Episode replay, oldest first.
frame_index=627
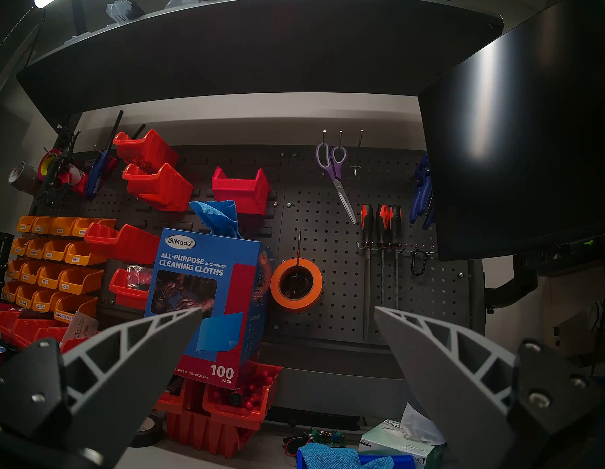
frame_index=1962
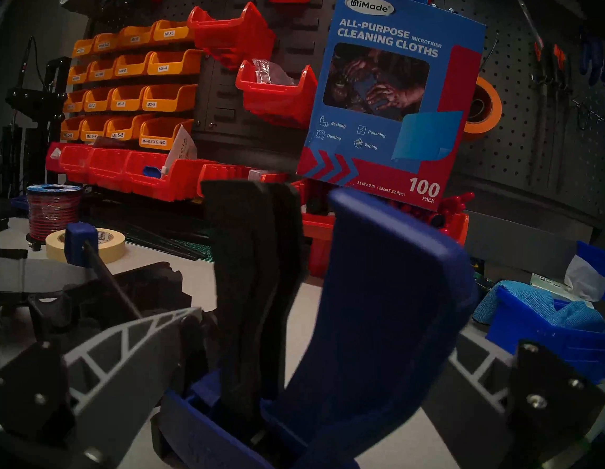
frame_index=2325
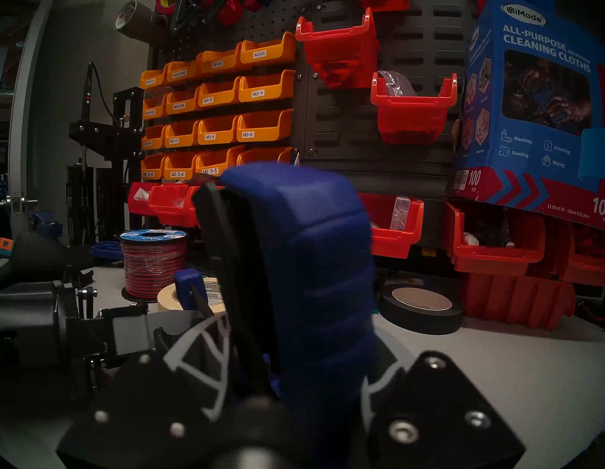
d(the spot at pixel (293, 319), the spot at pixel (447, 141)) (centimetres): 48
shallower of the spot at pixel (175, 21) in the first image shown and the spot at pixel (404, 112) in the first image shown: spot at pixel (175, 21) in the first image shown
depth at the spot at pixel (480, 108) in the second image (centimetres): 41
